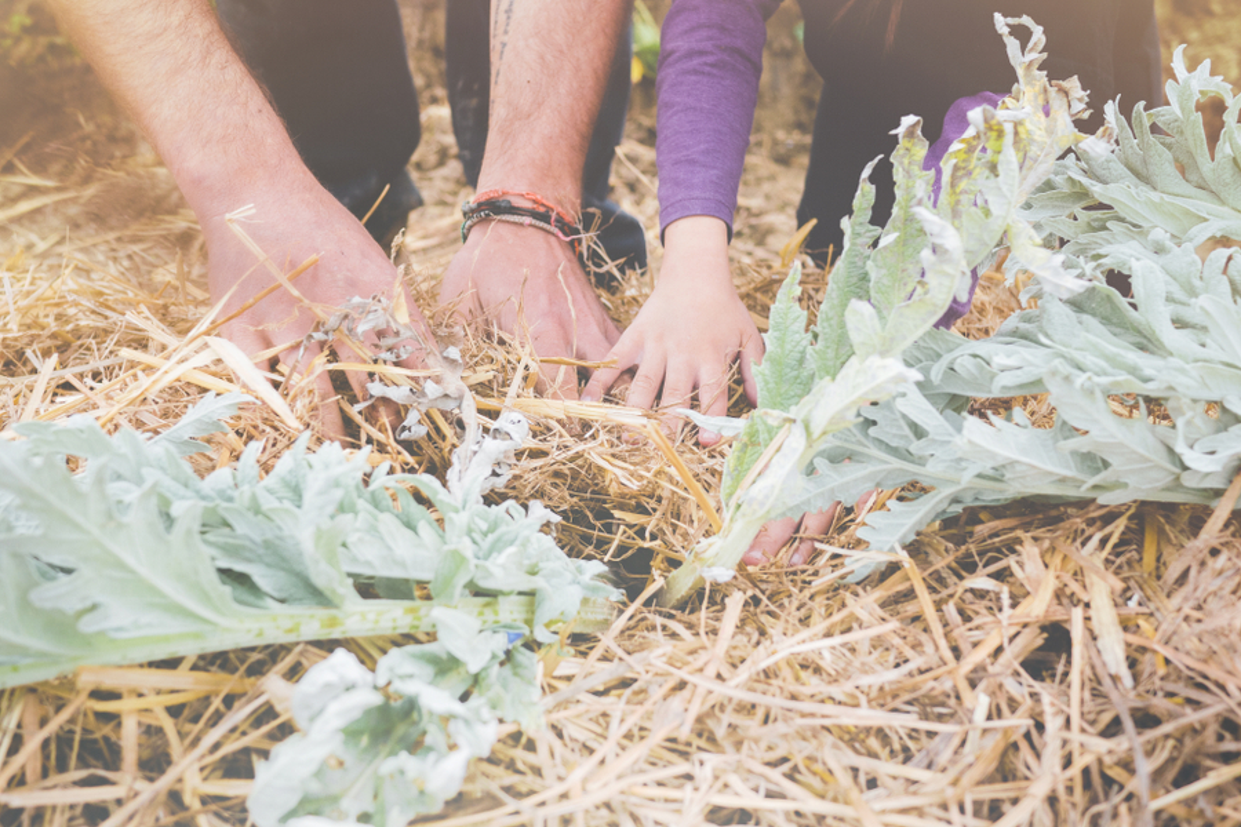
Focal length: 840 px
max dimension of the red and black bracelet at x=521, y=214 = 3 in
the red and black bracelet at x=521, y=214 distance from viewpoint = 17 in
